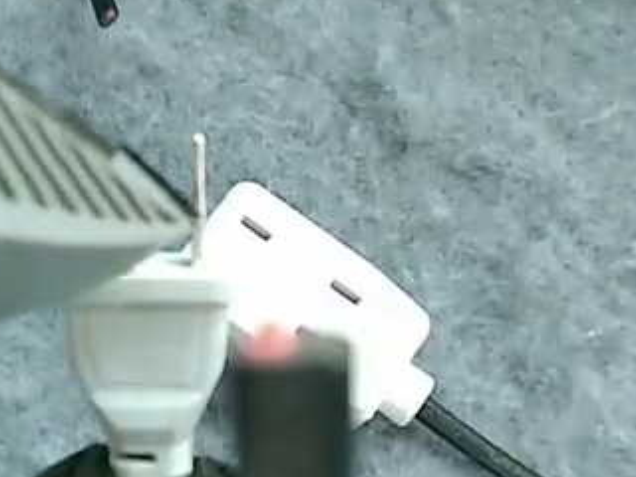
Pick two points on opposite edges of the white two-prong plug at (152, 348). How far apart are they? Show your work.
Physical span ≈ 2.0 cm
Opposite edges: (70, 348), (225, 348)
Apparent span = 225 − 70 = 155 px
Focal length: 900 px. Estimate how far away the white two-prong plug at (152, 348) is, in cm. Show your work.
Depth = focal length × physical span / apparent span = 900 × 2.0 / 155 = 11.6 cm
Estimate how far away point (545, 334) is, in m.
0.21
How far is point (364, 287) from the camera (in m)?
0.19
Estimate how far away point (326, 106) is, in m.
0.23
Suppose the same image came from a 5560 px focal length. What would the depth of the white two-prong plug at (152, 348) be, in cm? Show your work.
Depth = focal length × physical span / apparent span = 5560 × 2.0 / 155 = 71.7 cm
